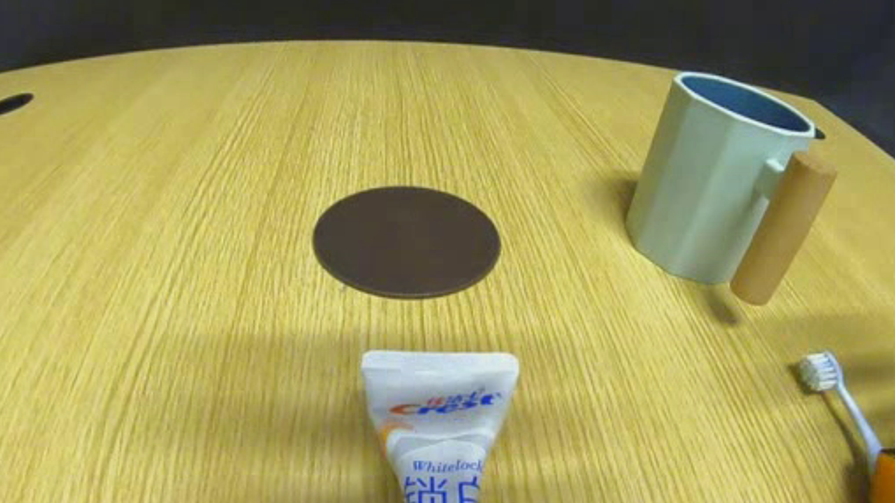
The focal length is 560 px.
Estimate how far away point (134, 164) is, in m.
0.307
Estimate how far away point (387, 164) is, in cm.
32.6
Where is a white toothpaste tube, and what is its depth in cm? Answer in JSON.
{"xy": [440, 433], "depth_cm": 15.3}
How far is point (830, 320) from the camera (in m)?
0.260
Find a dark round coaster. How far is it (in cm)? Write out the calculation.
Location: (405, 241)
Opposite edges: (312, 243), (500, 243)
Apparent span = 500 - 312 = 188 px
Actual span ~ 9.2 cm
Depth = focal length * actual span / apparent span = 560 * 9.2 / 188 = 27.4 cm
